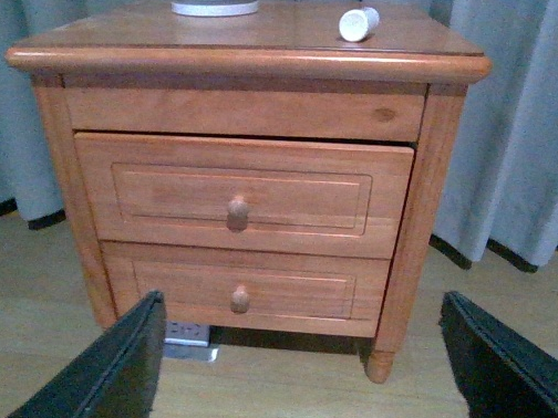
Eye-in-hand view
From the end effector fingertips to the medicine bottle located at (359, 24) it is 405 mm.
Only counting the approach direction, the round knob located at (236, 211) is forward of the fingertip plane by 373 mm.
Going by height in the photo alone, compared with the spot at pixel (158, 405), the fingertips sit higher.
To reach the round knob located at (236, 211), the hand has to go left.
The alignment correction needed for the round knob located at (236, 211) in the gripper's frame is 43 mm to the left and 194 mm down.
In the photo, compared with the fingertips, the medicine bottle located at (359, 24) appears higher.
